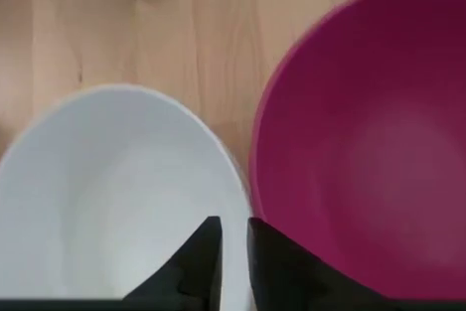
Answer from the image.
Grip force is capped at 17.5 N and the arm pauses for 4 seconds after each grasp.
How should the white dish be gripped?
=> Gently, by its rim
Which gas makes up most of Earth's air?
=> Nitrogen
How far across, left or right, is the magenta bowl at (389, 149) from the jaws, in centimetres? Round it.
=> That's 9 centimeters to the right.
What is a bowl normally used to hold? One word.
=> Food
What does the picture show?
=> A white round dish and a magenta bowl sit side by side on a light wooden surface, with dark gripper fingers at the bottom edge.
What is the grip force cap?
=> 17.5 N
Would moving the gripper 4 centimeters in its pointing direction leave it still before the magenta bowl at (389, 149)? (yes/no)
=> Yes
